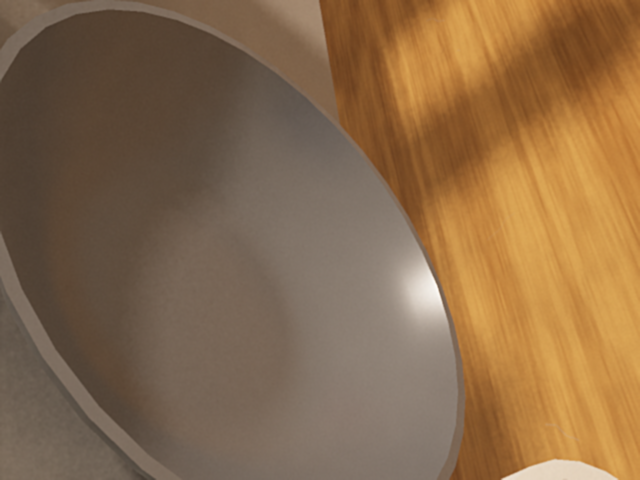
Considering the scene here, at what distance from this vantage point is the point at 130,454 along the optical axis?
0.449ft

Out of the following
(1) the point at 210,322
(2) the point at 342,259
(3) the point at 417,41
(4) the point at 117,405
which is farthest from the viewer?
(3) the point at 417,41

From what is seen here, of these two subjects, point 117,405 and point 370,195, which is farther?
point 370,195

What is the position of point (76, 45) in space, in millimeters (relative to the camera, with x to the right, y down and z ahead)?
(-57, -46, 194)

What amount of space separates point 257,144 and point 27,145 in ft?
0.260

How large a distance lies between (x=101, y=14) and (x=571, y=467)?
0.145 meters

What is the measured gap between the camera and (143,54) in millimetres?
215

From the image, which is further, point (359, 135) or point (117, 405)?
point (359, 135)

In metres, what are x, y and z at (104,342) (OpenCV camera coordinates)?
(-0.047, 0.022, 0.182)

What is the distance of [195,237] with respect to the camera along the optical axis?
222 millimetres

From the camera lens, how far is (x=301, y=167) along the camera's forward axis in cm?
25.0

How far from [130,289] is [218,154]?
0.059 meters

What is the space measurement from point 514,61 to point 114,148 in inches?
16.60

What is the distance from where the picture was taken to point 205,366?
0.654ft

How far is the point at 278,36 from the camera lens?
1.077 ft

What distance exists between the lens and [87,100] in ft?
0.666

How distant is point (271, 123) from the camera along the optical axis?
0.807 feet
